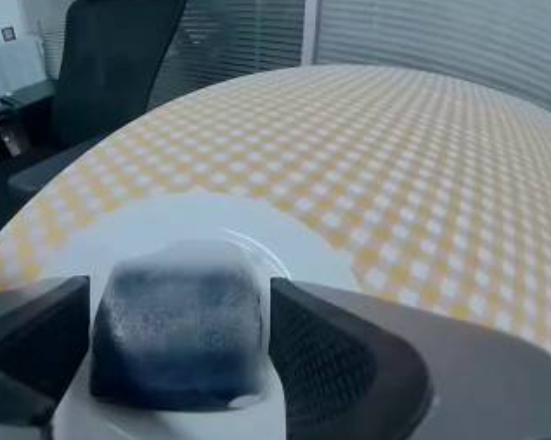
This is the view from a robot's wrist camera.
Operator: How far into the scene is the spot at 134,271, counting from the camera?
A) 3.4 inches B) 1.1 inches C) 2.0 inches D) 6.0 inches
Robot: A
Operator: How far do you reckon the spot at 243,388 is from the spot at 333,205?
A) 7.6 inches B) 5.0 inches
Robot: B
Operator: Report the point-to-point distance between the white plate near 134,226 and the spot at 340,165.
A) 13.3 inches B) 6.5 inches
Robot: B
